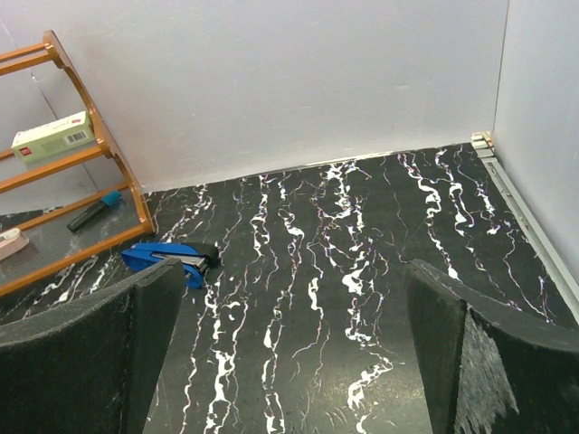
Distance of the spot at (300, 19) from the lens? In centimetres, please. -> roughly 60.9 cm
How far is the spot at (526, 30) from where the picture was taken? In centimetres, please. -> roughly 52.5 cm
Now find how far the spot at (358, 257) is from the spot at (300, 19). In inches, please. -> roughly 14.8 in
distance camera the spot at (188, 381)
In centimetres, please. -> roughly 45.4 cm
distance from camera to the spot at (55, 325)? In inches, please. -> roughly 3.3 in
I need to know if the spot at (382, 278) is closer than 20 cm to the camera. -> no
